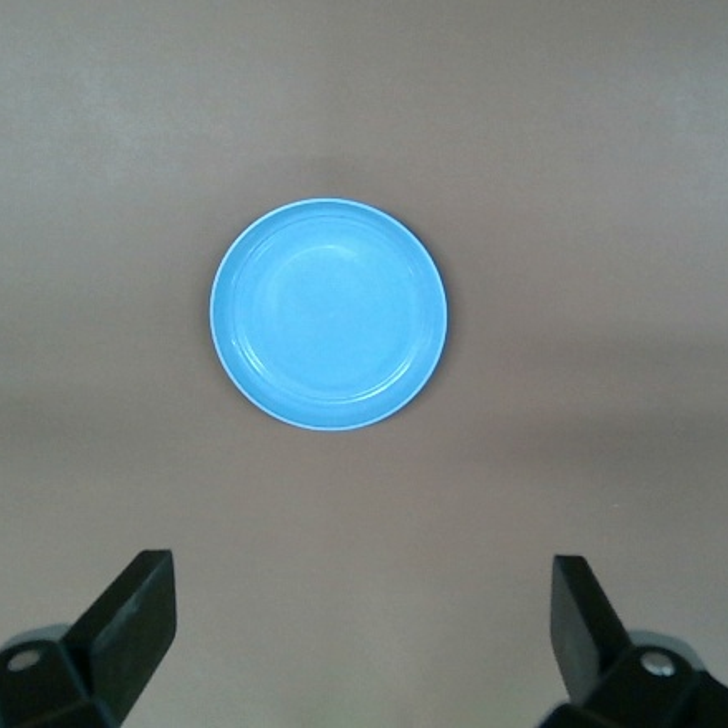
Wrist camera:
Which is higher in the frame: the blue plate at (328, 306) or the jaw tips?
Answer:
The blue plate at (328, 306).
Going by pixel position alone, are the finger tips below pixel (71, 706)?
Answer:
No.
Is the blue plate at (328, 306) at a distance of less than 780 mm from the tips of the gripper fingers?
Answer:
Yes.
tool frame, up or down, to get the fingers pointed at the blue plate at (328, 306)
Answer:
Up.
